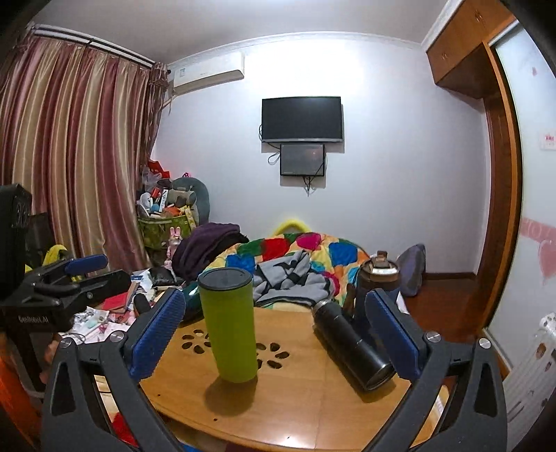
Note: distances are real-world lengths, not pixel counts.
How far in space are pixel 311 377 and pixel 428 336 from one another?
0.927ft

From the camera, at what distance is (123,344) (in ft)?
0.20

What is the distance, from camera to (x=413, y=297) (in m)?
1.60

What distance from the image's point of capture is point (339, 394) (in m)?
0.24

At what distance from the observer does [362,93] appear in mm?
1577

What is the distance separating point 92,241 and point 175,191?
100.3 cm

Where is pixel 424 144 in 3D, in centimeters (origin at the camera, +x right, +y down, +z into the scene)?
(143.0, -82.1, 154.3)

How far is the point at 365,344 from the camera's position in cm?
26.7

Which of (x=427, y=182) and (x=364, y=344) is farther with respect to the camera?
(x=427, y=182)

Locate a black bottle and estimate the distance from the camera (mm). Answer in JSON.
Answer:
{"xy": [354, 344], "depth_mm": 276}

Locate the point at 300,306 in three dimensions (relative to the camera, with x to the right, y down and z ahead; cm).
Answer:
(8.3, 23.4, 63.5)

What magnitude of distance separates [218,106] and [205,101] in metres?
0.19

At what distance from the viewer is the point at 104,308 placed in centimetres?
74.1

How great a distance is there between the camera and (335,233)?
6.461 feet

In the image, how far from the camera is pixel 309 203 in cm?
196.6

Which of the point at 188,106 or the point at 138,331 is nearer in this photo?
the point at 138,331

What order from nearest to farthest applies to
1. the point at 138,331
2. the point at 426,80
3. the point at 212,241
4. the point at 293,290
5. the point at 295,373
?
the point at 138,331, the point at 295,373, the point at 293,290, the point at 212,241, the point at 426,80

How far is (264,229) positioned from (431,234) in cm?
170.9
